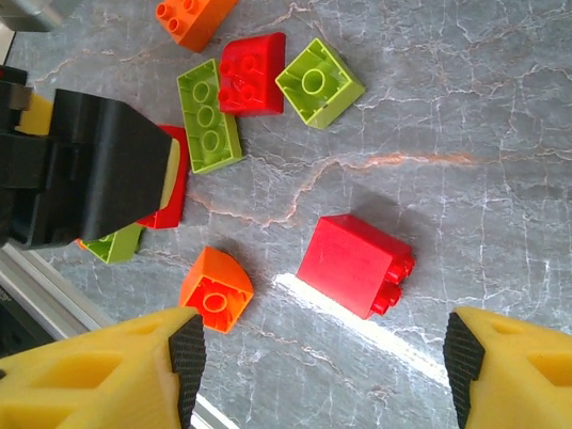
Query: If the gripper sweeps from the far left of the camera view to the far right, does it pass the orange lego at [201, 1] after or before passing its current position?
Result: before
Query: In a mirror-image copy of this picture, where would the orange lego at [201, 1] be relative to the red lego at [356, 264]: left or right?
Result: right
